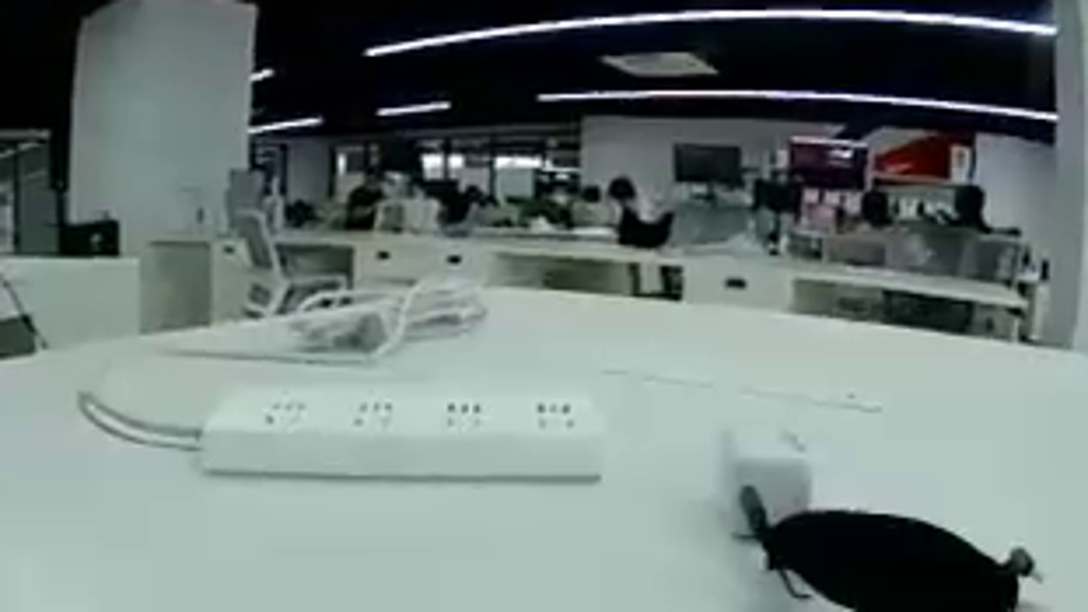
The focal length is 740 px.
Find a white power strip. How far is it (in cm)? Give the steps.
Position in the image: (407, 431)
Endpoints: (204, 431), (603, 431)
Size in pixels = 603 − 204 = 399 px
True size ≈ 19.8 cm
Distance from the camera = focal length × true size / size in pixels = 740 × 19.8 / 399 = 36.7 cm
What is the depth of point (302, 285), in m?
3.34
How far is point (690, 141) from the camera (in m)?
5.24
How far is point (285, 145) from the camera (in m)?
5.51
